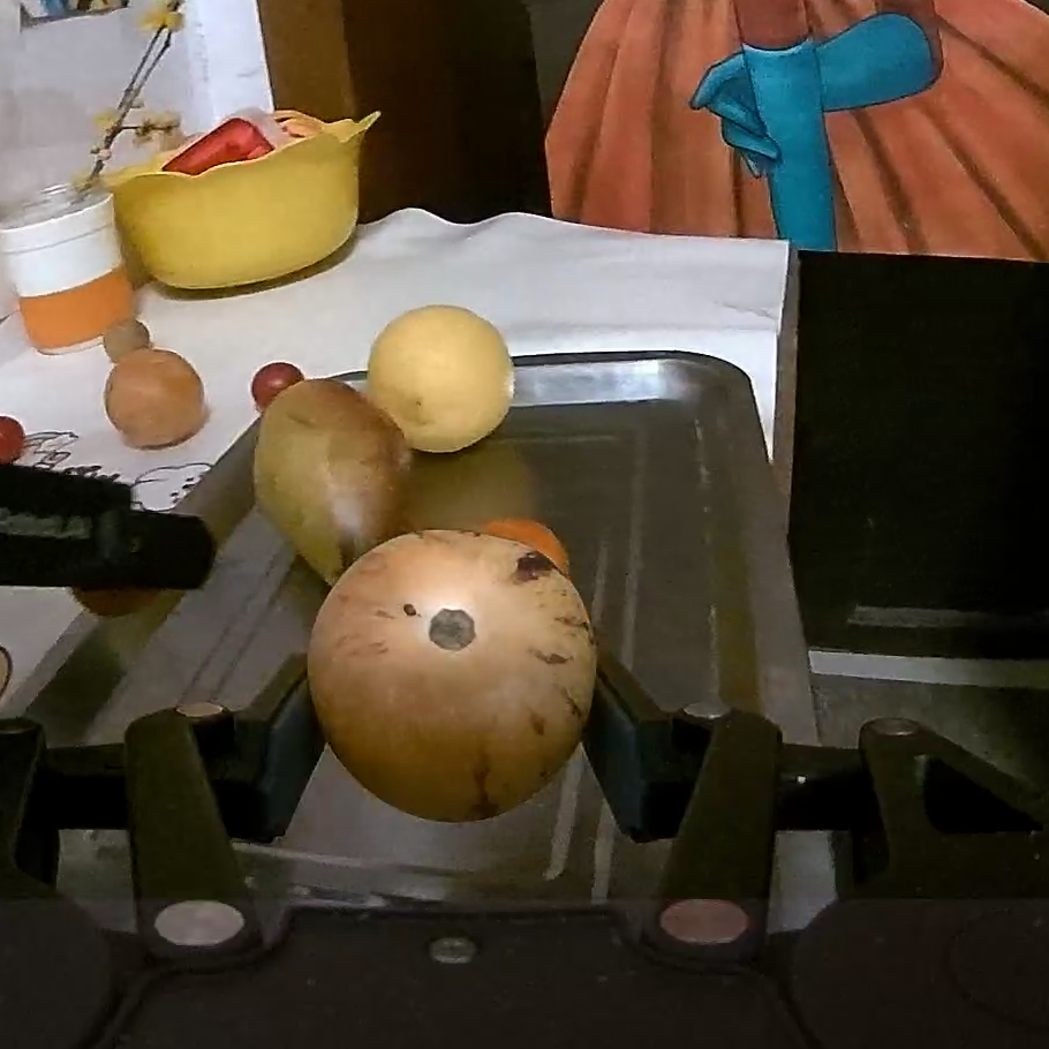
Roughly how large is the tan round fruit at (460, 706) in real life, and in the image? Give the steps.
True size ~ 4.4 cm
Endpoints: (425, 530), (483, 820)
Apparent size = sqrt((483 - 425)**2 + (820 - 530)**2) = 296 px
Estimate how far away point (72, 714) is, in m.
0.217
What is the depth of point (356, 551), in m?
0.252
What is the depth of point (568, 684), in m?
0.119
